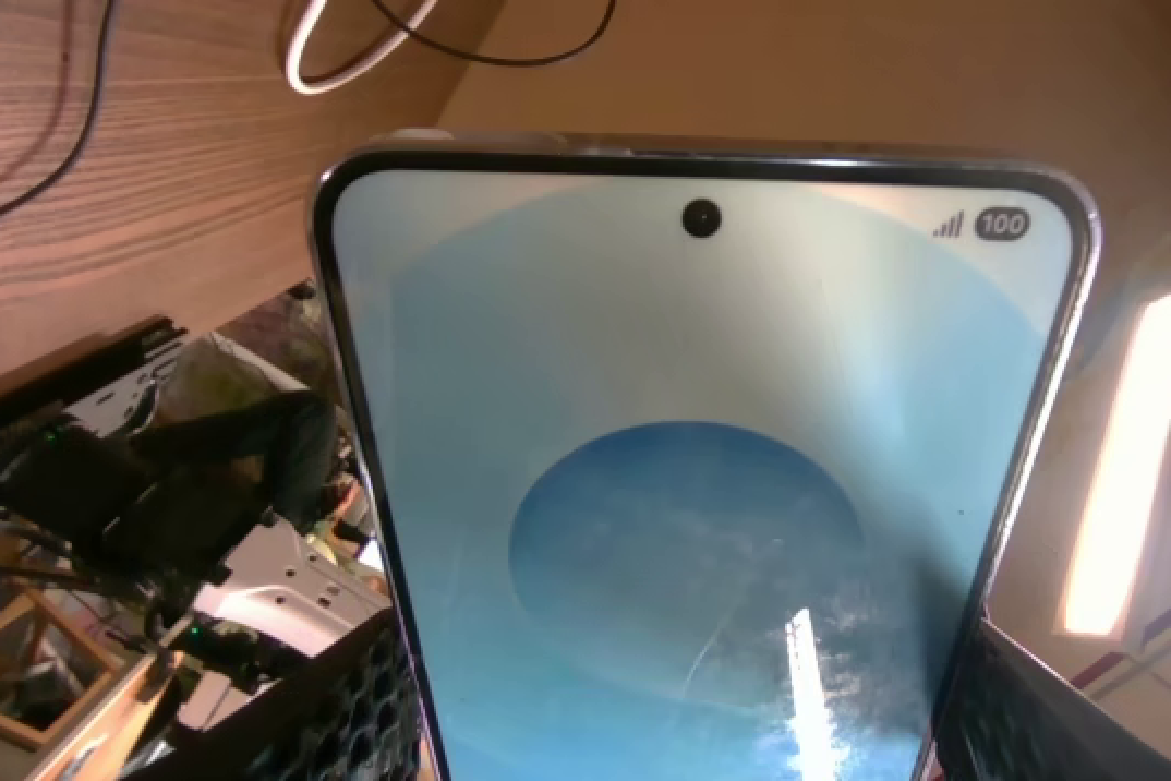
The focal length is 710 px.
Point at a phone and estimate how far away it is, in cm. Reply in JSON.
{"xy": [705, 356], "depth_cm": 6.9}
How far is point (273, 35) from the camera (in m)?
0.445
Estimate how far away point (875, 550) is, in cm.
7.9
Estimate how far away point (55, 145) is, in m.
0.344
